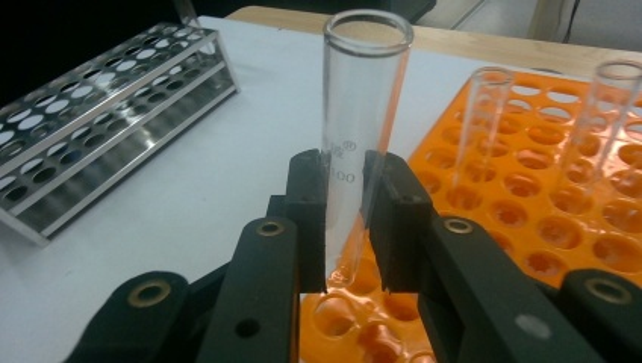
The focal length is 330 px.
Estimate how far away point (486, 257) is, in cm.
6.4
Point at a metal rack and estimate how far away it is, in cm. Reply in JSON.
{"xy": [84, 129], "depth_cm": 28.8}
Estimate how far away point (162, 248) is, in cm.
25.0
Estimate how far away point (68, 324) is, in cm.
22.0
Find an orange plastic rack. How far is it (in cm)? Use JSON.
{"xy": [560, 233], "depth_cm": 15.6}
